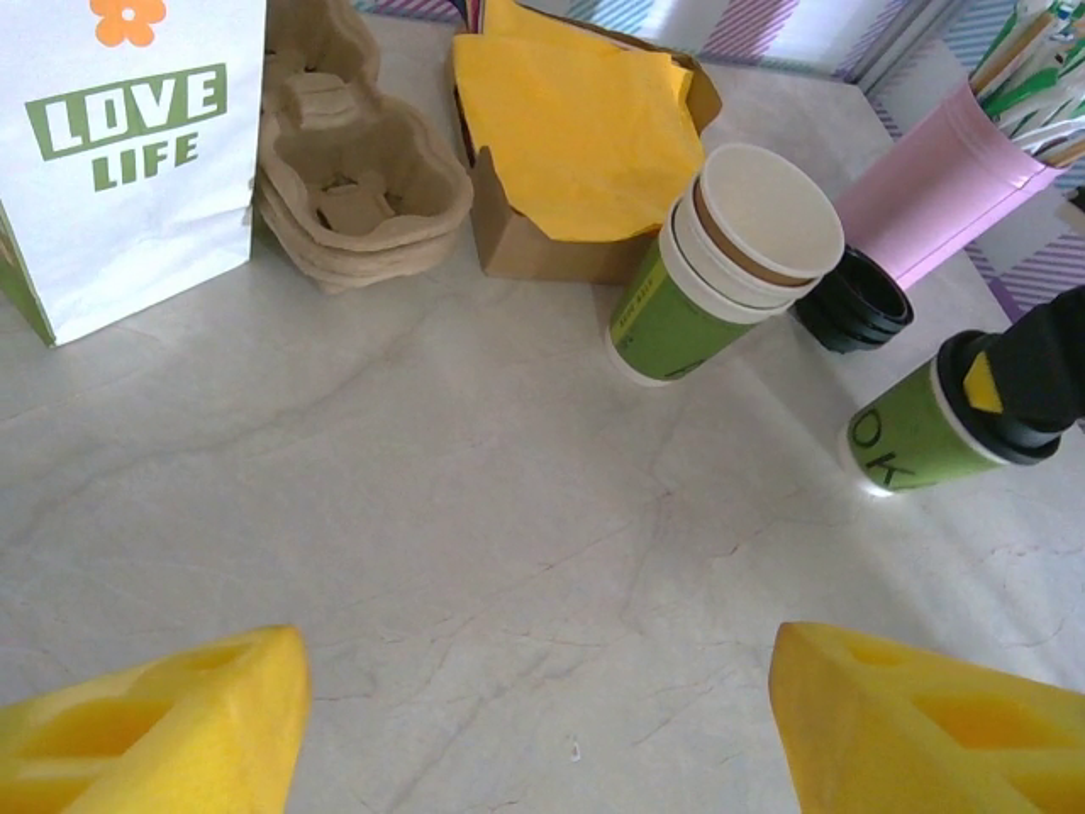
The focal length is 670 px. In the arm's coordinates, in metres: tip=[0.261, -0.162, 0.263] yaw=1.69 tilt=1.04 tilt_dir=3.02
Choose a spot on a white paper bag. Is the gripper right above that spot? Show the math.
White paper bag: at (129, 97)
Where the gripper would land: (327, 762)
Error right in the image ≈ -0.120 m
Error up in the image ≈ 0.211 m
Image right, in the arm's axes = (cos(yaw), sin(yaw)) = (cos(1.69), sin(1.69)) = (-0.119, 0.993)
Image up, in the arm's axes = (-sin(yaw), cos(yaw)) = (-0.993, -0.119)
Move = error right × image right + error up × image up = -0.120 × (-0.119, 0.993) + 0.211 × (-0.993, -0.119) = (-0.195, -0.144) m
New position = tip + move = (0.261, -0.162) + (-0.195, -0.144) = (0.066, -0.306) m
Distance to move = √((-0.195)² + (-0.144)²) = 0.242 m
Lined up (within 0.02 m)? 0.242 ≥ 0.02, so no
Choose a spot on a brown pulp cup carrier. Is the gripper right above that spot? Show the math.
Brown pulp cup carrier: at (363, 194)
Where the gripper would land: (327, 762)
Error right in the image ≈ -0.028 m, ignoring height (the point only appears right of the landing spot because of the viewpoint)
Error up in the image ≈ 0.298 m
Image right, in the arm's axes = (cos(yaw), sin(yaw)) = (cos(1.69), sin(1.69)) = (-0.119, 0.993)
Image up, in the arm's axes = (-sin(yaw), cos(yaw)) = (-0.993, -0.119)
Move = error right × image right + error up × image up = -0.028 × (-0.119, 0.993) + 0.298 × (-0.993, -0.119) = (-0.293, -0.063) m
New position = tip + move = (0.261, -0.162) + (-0.293, -0.063) = (-0.032, -0.225) m
Distance to move = √((-0.293)² + (-0.063)²) = 0.300 m
Lined up (within 0.02 m)? 0.300 ≥ 0.02, so no
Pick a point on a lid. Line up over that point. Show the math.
Lid: at (763, 202)
Where the gripper would land: (327, 762)
Error right in the image ≈ 0.167 m
Error up in the image ≈ 0.254 m
Image right, in the arm's axes = (cos(yaw), sin(yaw)) = (cos(1.69), sin(1.69)) = (-0.119, 0.993)
Image up, in the arm's axes = (-sin(yaw), cos(yaw)) = (-0.993, -0.119)
Move = error right × image right + error up × image up = 0.167 × (-0.119, 0.993) + 0.254 × (-0.993, -0.119) = (-0.272, 0.136) m
New position = tip + move = (0.261, -0.162) + (-0.272, 0.136) = (-0.011, -0.026) m
Distance to move = √((-0.272)² + 0.136²) = 0.304 m
Lined up already (within 0.02 m)? 0.304 ≥ 0.02, so no
